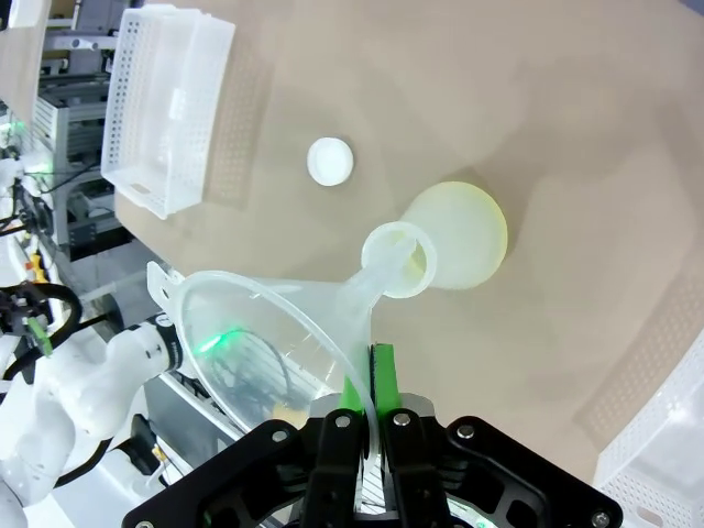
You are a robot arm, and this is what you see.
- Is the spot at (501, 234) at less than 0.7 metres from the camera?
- yes
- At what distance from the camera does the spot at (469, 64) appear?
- Looks like 33.0 centimetres.
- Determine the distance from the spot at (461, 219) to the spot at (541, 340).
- Approximately 15.0 centimetres.
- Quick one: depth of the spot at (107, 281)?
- About 255.5 centimetres from the camera.
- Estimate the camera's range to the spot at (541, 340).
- Depth: 37.2 centimetres.
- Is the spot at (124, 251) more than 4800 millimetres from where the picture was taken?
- no
